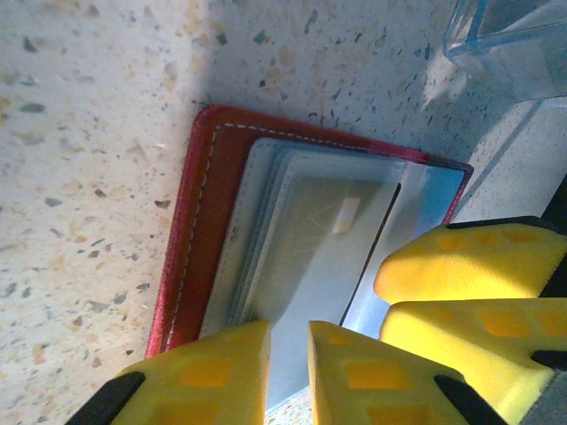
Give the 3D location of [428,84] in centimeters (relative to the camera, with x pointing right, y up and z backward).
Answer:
(5.0, 4.4, -11.8)

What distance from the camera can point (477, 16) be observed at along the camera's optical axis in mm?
109

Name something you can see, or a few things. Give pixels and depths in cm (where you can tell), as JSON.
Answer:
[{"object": "clear box", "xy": [506, 34]}, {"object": "holder", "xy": [191, 230], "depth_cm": 6.8}]

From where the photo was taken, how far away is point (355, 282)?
0.13 metres

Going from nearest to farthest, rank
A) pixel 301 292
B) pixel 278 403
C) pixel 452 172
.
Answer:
1. pixel 301 292
2. pixel 278 403
3. pixel 452 172

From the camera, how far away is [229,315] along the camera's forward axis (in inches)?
3.38

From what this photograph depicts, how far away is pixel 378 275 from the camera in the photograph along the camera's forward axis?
0.420 ft

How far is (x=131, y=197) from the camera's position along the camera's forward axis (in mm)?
63

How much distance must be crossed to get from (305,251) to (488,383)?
0.05 m

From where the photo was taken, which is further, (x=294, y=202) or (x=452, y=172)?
(x=452, y=172)

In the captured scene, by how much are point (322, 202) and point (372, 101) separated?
3.5cm

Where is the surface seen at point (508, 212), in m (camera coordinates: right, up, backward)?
(0.220, -0.001, -0.335)

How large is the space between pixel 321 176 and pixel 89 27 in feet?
0.18

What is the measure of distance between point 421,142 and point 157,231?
10.7 cm

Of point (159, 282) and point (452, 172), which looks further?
point (452, 172)

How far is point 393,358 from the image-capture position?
2.70 inches

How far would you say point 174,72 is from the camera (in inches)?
2.30

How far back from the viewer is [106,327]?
0.07m
